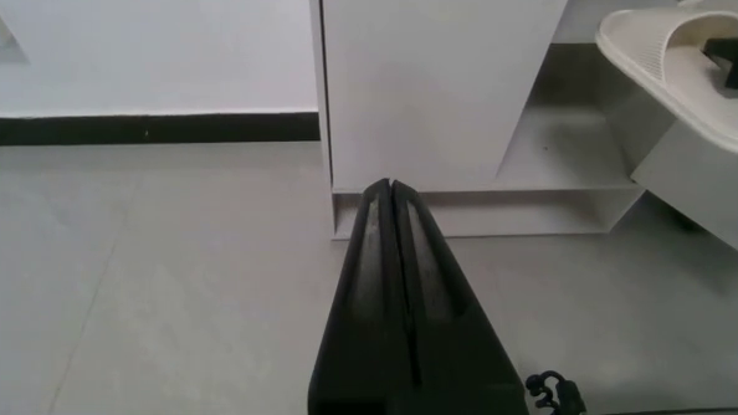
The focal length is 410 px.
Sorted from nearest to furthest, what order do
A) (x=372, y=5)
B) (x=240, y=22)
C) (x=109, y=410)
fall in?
(x=372, y=5) → (x=109, y=410) → (x=240, y=22)

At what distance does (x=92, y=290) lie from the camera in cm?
67.8

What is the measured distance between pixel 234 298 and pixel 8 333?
36.3cm

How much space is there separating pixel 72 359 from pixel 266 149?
504 mm

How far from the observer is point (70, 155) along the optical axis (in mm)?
838

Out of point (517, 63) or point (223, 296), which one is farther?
point (223, 296)

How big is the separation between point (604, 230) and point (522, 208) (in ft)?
0.51

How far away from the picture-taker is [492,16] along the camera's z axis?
1.445 ft

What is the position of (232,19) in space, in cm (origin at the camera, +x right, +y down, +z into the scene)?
(-24.2, -33.2, 70.4)

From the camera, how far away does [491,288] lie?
0.71 m

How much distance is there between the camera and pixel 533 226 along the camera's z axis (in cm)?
76.1

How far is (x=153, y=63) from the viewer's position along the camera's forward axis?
2.475ft

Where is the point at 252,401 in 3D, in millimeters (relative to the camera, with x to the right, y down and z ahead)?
(-175, 291, 591)

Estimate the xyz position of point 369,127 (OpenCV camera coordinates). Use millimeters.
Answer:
(-1, -106, 538)

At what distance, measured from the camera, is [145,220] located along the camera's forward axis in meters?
0.76

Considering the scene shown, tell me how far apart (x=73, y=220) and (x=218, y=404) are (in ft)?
1.53

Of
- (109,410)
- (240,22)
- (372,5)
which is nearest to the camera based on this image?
(372,5)

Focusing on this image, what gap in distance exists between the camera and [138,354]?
2.032 feet

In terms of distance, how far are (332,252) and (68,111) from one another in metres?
0.63

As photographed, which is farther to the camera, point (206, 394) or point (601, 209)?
point (601, 209)

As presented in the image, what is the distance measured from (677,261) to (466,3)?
0.66m

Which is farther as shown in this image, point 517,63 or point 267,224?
point 267,224

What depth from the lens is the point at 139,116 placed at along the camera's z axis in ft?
2.71
